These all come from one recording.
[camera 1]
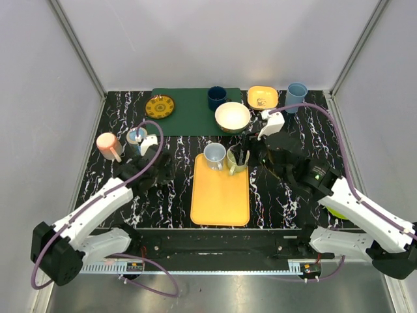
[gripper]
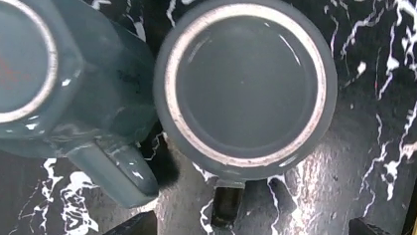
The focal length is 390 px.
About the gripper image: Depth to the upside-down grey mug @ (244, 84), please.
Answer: 17 cm
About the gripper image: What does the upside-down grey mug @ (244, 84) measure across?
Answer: 8 cm
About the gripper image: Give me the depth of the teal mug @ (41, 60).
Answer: 14 cm
